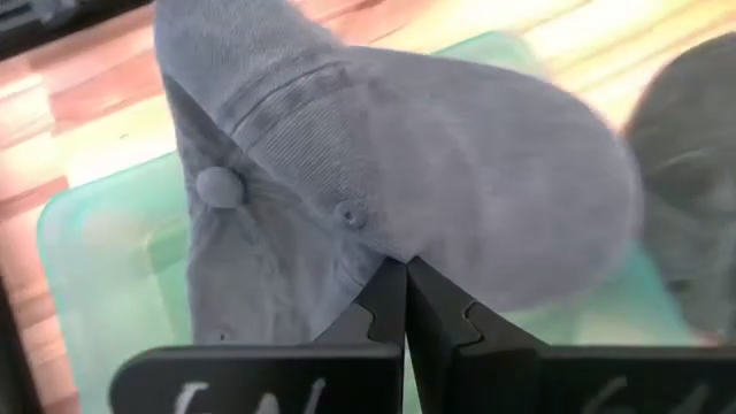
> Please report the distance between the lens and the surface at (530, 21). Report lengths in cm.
That's 26.8 centimeters.
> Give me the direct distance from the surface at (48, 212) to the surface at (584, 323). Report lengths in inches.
About 13.7 inches, straight-line.
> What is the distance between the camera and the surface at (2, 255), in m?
The surface at (2, 255) sits about 0.235 meters away.
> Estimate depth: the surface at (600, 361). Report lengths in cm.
Roughly 3.5 centimeters from the viewpoint.
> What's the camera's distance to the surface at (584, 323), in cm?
Looks like 22.4 centimeters.
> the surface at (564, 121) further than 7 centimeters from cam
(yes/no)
Yes.
